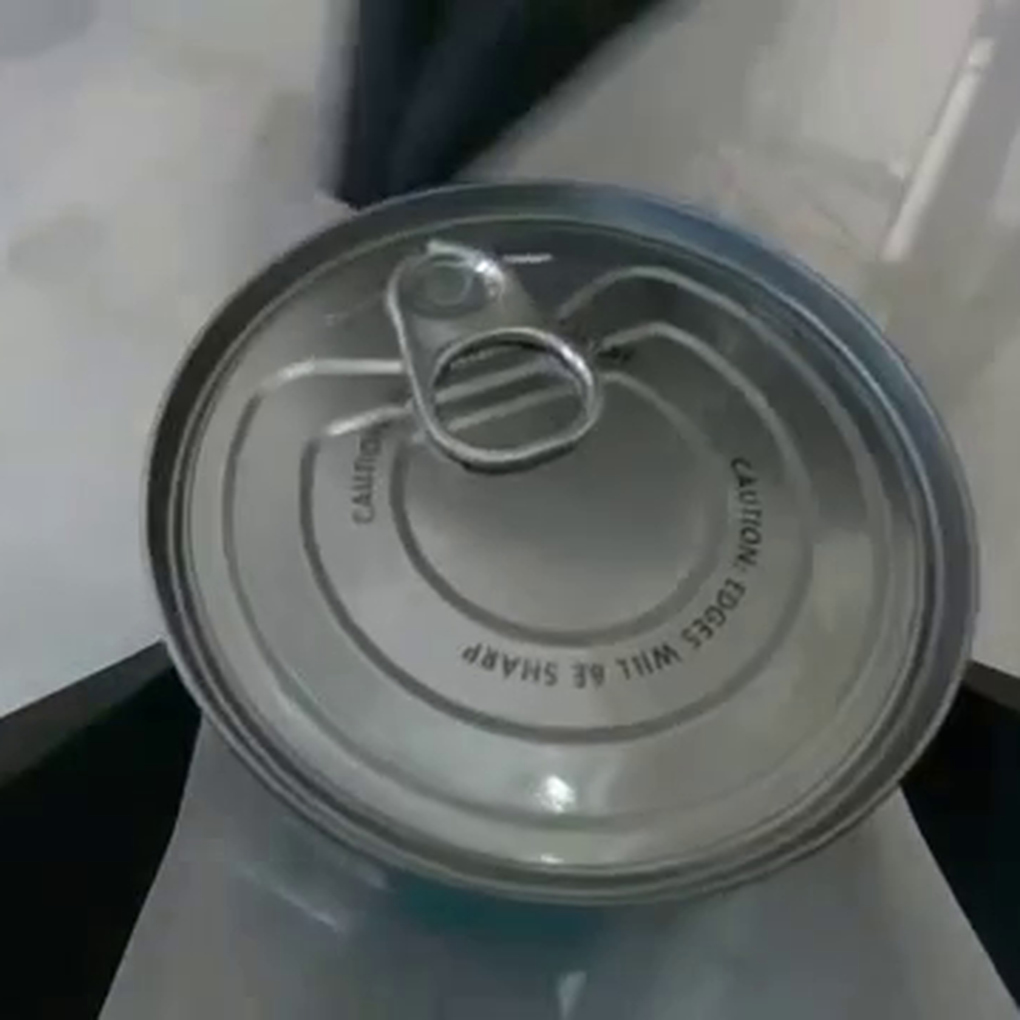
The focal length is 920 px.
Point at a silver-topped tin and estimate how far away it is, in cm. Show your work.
Position in the image: (559, 519)
Edge pixels: (148, 544), (973, 544)
Apparent size = 973 - 148 = 825 px
Physical size ≈ 8.1 cm
Distance from the camera = focal length * physical size / apparent size = 920 * 8.1 / 825 = 9.0 cm
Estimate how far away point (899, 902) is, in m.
0.108
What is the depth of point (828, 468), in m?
0.095
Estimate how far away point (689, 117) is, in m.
0.173
